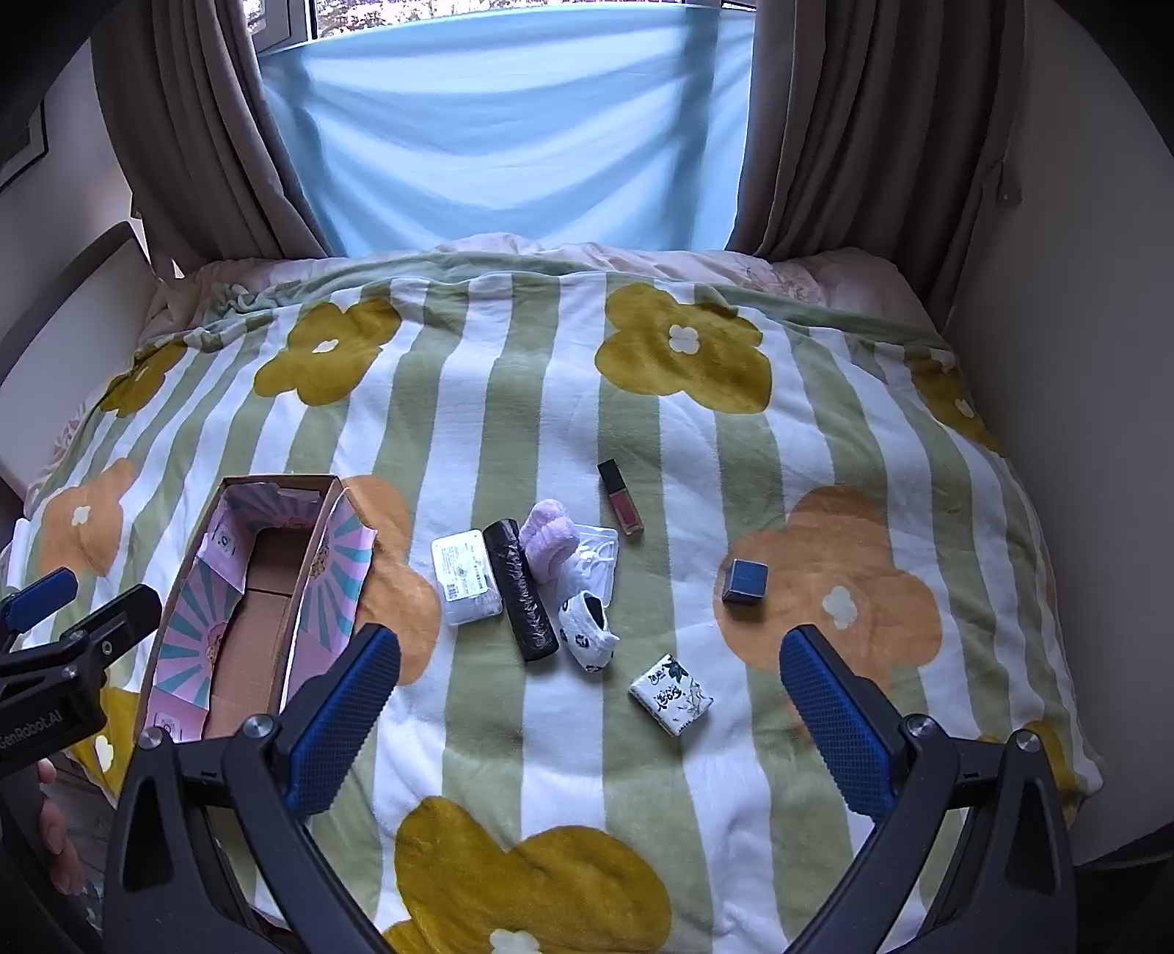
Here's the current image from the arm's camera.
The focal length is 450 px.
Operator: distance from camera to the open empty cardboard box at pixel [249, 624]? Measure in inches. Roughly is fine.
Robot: 15 inches
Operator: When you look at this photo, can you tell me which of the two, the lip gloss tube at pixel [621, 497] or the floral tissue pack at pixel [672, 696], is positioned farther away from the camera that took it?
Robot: the lip gloss tube
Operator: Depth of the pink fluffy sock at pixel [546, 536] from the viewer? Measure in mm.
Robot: 410 millimetres
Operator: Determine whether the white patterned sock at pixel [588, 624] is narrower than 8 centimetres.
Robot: yes
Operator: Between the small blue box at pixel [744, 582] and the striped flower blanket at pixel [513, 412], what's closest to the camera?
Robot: the small blue box
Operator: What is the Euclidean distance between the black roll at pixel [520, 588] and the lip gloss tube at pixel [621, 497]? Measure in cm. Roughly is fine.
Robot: 14 centimetres
